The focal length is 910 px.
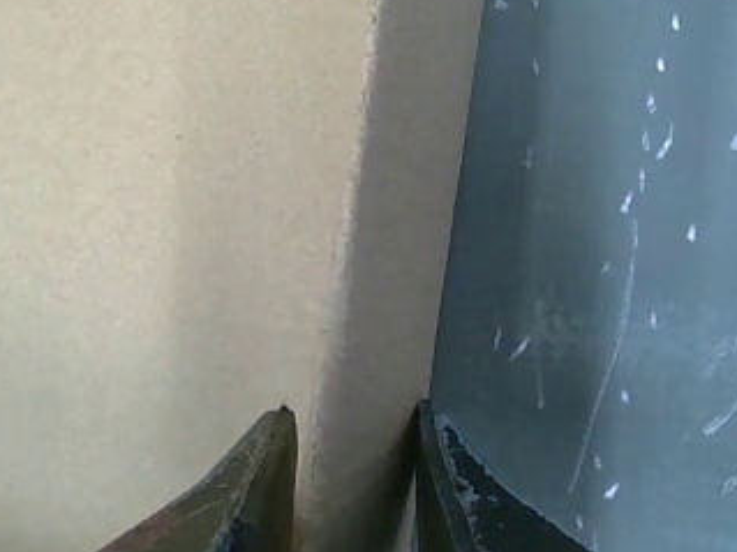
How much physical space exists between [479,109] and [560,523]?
2.83 inches

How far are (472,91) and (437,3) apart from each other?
22 millimetres

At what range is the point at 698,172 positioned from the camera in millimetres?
146

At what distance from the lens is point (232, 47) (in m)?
0.173

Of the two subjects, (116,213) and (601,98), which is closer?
(601,98)

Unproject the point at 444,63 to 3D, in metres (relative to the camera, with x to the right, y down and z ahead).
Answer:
(0.012, -0.034, 0.145)

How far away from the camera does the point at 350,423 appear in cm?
12.2

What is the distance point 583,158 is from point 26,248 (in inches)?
4.49

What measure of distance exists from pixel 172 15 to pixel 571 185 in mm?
85

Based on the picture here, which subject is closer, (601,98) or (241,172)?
(601,98)

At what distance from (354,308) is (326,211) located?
1.93 inches

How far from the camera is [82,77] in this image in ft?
0.605

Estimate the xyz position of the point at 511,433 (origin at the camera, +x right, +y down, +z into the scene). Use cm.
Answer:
(2.4, 2.7, 15.3)

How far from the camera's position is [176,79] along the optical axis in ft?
0.582

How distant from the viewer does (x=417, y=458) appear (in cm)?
13.9

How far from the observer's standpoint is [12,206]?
0.190 m

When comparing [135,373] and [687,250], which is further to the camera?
[135,373]

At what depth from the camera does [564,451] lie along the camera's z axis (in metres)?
0.150

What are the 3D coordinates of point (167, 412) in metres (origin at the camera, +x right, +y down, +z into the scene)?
(-0.039, 0.027, 0.177)

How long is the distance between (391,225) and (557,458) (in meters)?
0.051

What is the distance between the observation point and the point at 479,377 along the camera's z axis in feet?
0.510
